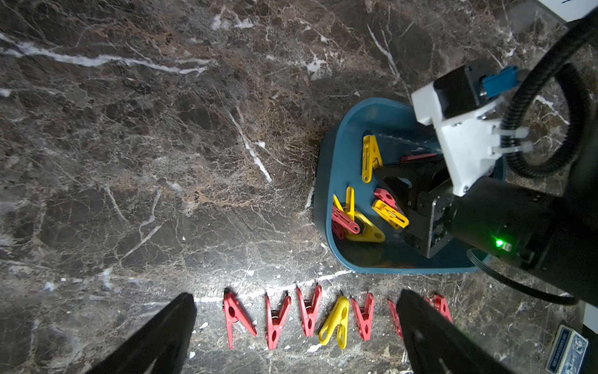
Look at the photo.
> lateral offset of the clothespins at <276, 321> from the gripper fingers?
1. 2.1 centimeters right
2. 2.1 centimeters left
2
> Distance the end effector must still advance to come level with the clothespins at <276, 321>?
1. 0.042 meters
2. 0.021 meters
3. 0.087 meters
3
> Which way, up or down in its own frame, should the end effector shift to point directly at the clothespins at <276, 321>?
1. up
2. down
2
